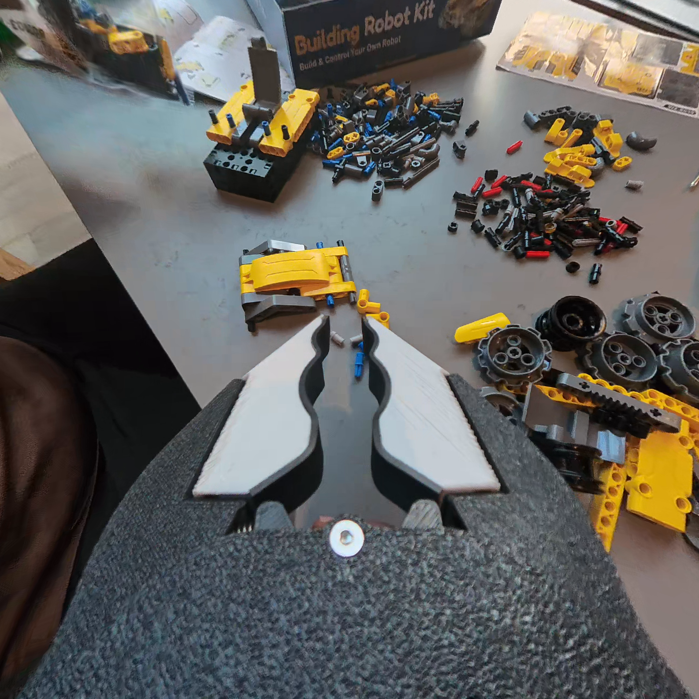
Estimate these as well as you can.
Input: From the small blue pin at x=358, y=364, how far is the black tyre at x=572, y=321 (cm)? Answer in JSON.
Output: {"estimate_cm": 13.9}
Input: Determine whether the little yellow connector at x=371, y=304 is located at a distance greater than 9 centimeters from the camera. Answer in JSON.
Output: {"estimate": true}
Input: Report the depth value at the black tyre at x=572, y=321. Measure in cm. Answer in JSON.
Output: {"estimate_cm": 18.8}
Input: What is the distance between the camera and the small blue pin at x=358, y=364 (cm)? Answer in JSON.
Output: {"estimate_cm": 18.9}
